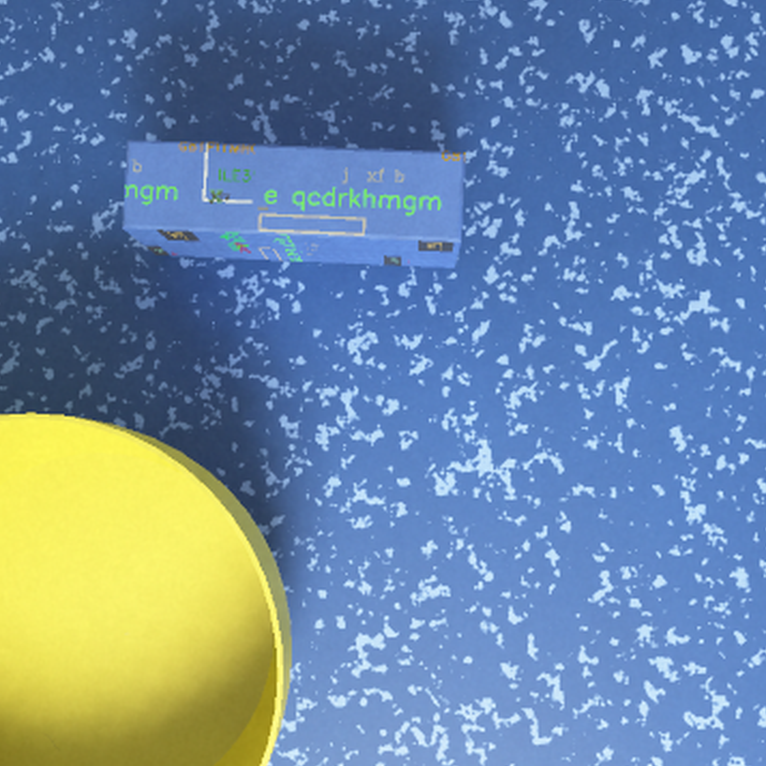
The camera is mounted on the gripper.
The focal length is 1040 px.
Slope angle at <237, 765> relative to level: 76 deg
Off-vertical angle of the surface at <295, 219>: 89 deg
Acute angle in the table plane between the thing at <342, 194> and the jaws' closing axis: 2 deg
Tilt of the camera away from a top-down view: 4 deg
